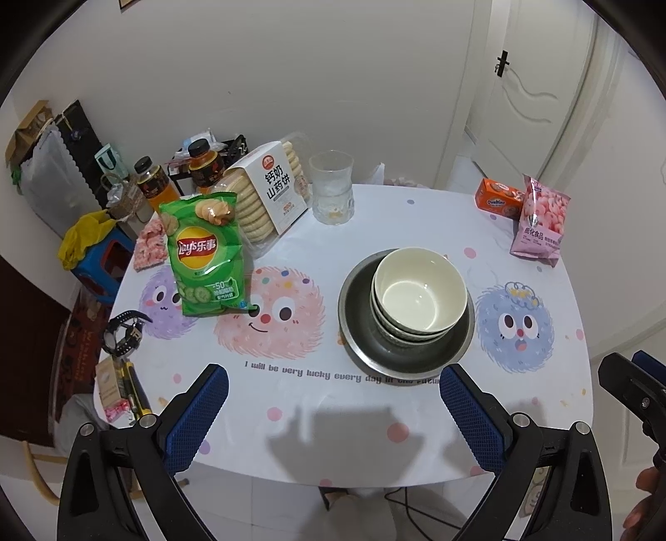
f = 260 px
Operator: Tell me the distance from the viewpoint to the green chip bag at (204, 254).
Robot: About 32.9 cm
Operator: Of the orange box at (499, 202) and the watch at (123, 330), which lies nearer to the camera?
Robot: The watch
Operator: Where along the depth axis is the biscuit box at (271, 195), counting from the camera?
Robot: About 39.2 cm
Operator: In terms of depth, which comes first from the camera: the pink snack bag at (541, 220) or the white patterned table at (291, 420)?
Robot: The white patterned table
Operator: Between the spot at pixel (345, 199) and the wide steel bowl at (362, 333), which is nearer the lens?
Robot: The wide steel bowl at (362, 333)
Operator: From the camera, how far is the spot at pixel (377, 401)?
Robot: About 32.0 cm
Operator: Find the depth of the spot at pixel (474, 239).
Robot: About 43.8 cm
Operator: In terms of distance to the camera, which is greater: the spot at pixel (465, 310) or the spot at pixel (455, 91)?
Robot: The spot at pixel (455, 91)
